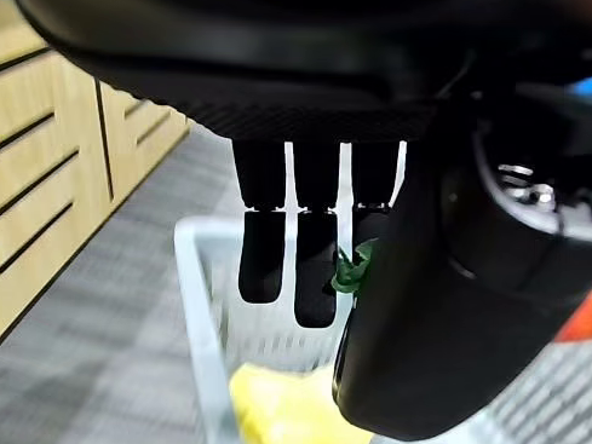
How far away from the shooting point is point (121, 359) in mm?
745

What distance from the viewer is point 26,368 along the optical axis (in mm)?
698

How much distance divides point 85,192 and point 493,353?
2.874 feet

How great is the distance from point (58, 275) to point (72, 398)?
0.894ft

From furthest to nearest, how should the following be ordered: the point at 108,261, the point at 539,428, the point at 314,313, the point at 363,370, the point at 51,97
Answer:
the point at 108,261 > the point at 51,97 > the point at 539,428 > the point at 314,313 > the point at 363,370

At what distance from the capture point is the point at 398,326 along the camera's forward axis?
0.061 metres

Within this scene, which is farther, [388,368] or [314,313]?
[314,313]

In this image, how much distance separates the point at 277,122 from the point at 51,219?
30.59 inches

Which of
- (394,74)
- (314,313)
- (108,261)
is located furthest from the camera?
(108,261)

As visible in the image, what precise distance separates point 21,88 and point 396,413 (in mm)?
677

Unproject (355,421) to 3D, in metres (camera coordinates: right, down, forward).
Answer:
(0.015, 0.048, 0.087)

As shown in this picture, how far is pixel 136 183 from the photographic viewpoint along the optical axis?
3.333ft

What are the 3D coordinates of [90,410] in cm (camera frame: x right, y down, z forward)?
(-34.6, 32.3, 66.7)

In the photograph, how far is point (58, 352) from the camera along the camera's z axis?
28.76 inches

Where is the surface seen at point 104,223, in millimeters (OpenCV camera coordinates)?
(-448, 5, 947)

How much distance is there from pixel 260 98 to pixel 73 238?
864 millimetres

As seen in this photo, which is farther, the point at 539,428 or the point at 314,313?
the point at 539,428

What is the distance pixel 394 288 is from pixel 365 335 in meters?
0.015

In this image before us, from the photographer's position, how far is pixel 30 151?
62.9 centimetres

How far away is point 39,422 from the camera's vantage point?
639mm

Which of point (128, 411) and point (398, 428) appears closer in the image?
point (398, 428)

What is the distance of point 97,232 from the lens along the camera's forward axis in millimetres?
957

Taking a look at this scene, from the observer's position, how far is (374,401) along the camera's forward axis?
76 mm
